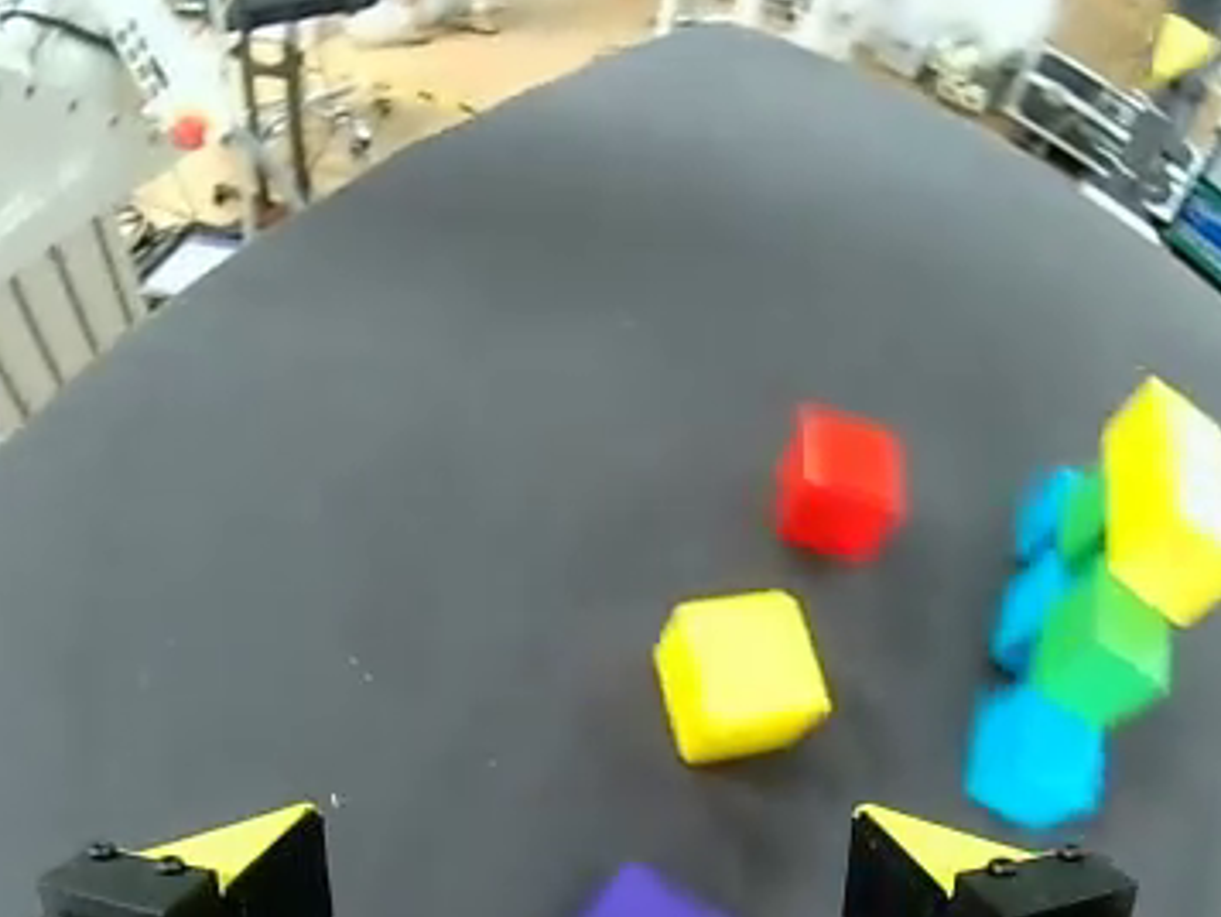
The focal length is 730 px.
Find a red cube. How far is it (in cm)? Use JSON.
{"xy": [846, 460], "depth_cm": 20.9}
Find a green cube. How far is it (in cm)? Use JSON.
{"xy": [1106, 641], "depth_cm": 15.4}
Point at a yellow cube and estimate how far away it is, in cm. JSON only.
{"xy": [1181, 556], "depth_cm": 14.6}
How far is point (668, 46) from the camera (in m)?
0.467
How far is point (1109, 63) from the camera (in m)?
2.163
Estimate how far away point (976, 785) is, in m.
0.184
